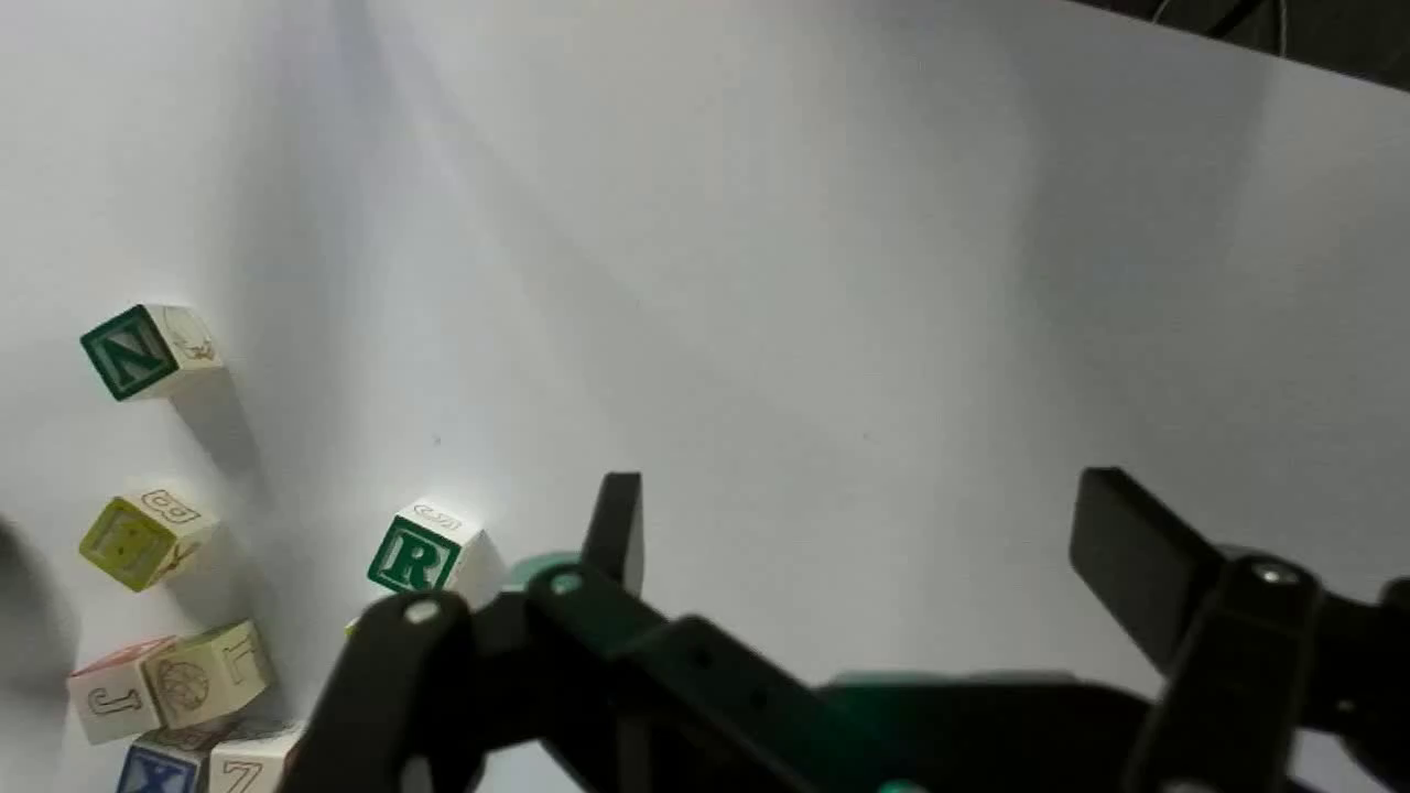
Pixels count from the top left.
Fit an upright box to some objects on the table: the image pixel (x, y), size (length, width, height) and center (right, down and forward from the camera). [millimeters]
wooden alphabet block: [145, 350], [34, 32, 35], [-220, -17, 332] mm
wooden alphabet block: [141, 540], [33, 29, 35], [-226, 58, 339] mm
wooden alphabet block: [208, 675], [36, 34, 32], [-206, 114, 345] mm

